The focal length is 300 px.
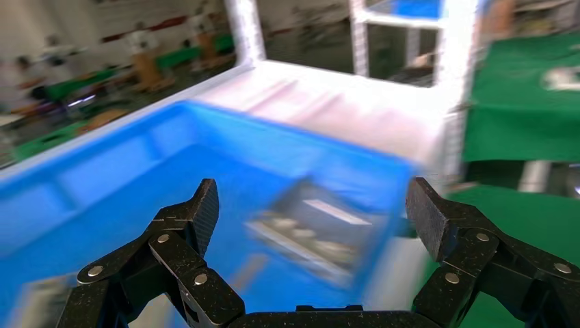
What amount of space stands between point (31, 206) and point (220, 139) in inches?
10.16

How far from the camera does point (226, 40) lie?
449.9 centimetres

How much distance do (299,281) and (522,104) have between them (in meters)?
1.413

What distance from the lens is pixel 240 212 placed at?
39.3cm

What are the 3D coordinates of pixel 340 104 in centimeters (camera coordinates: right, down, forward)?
(10.7, -13.7, 64.3)

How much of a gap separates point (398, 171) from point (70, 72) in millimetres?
4306

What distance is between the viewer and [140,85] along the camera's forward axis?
3.840 m

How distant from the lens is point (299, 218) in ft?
1.222

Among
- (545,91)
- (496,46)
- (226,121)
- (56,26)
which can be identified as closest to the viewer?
(226,121)

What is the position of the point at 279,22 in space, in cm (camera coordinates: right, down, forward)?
(-18.7, -238.7, 485.6)

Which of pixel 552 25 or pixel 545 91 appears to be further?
pixel 552 25

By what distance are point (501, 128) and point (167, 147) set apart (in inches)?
57.98

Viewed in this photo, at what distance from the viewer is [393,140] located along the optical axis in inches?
20.37

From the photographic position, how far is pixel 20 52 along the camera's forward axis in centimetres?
320.0

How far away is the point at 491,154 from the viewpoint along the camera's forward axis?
1.437 metres

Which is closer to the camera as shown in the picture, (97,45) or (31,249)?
(31,249)

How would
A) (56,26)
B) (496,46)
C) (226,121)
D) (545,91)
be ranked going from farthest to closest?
(56,26)
(496,46)
(545,91)
(226,121)

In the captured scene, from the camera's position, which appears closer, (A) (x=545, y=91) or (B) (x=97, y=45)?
(A) (x=545, y=91)

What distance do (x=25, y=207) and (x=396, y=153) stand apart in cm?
51.9

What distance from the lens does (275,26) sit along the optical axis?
4.878 meters

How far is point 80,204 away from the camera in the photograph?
1.341ft

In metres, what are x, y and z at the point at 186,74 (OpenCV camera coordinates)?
(-1.478, -1.317, 4.198)

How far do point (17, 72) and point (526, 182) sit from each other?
15.222 feet
